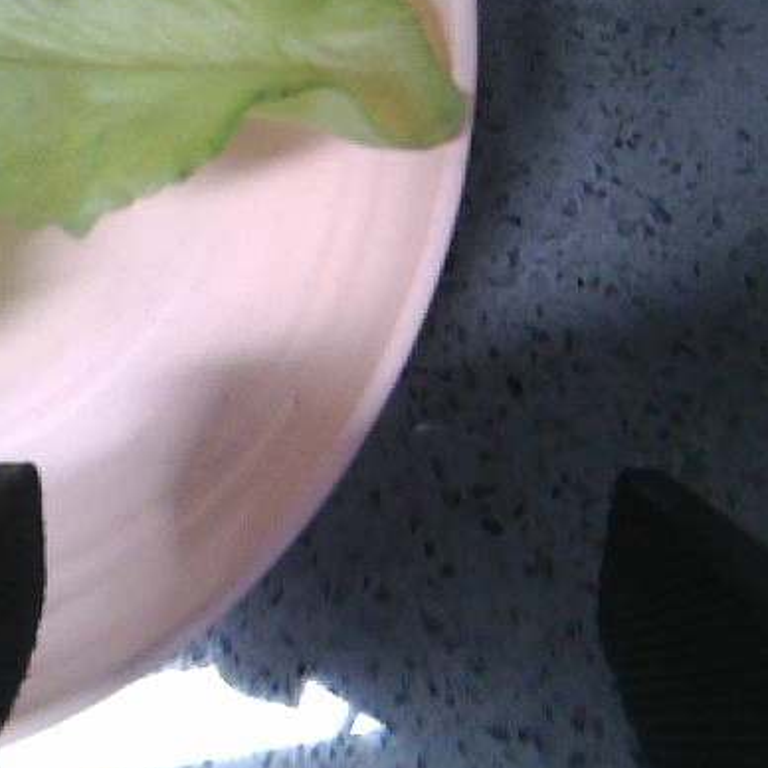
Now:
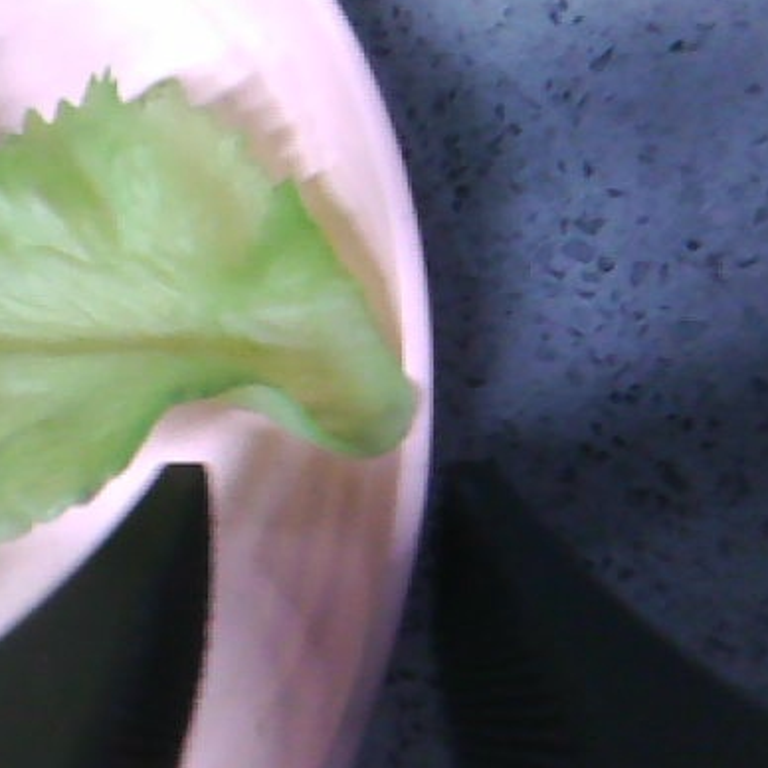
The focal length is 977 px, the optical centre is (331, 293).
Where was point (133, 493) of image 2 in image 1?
[183, 210]
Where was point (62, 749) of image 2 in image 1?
on the gripper
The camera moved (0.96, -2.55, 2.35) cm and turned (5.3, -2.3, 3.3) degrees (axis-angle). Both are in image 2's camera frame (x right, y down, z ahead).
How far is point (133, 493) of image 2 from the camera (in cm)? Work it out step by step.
In image 1: (183, 210)
Lens distortion: small
With the camera's turn undone = (183, 210) rotated by (-5.3, 2.3, -3.3) degrees = (221, 308)
Shift in y = 308 - 493 = -185 px
Pixels from centre = 308 - 293 = 15 px
Depth = (focal length * move down - pixels from centre * move ahead) / shift = (977 * (-2.55) - 15 * 2.35) / (-185) = (-2491.35 - 35.25) / (-185) = -2526.6 / (-185) = 13.7 cm
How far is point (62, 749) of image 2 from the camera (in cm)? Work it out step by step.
In image 1: it moves with the camera, so can't triangulate
Estimated depth ≈ 6.2 cm
